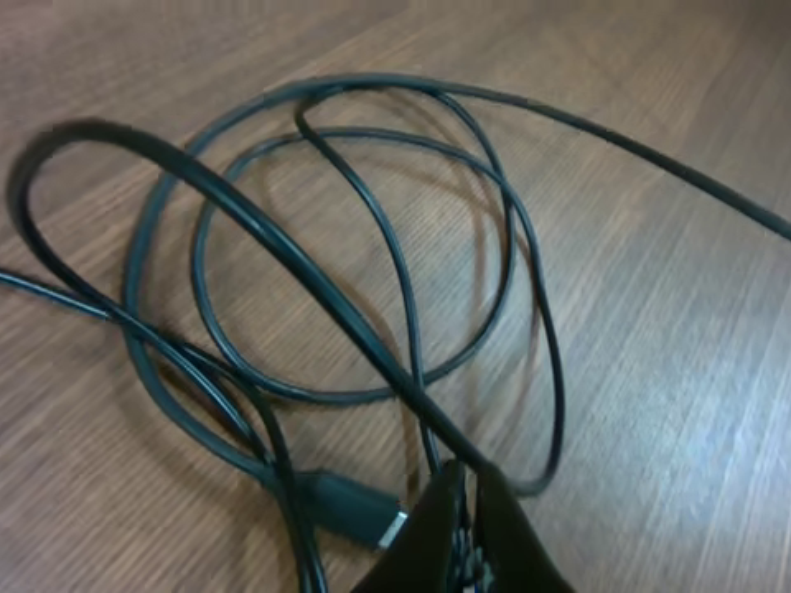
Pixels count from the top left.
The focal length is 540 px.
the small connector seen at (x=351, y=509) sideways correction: 0.03 m left
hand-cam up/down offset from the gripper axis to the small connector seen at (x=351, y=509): 0.04 m down
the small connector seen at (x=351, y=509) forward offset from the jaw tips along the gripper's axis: 0.03 m
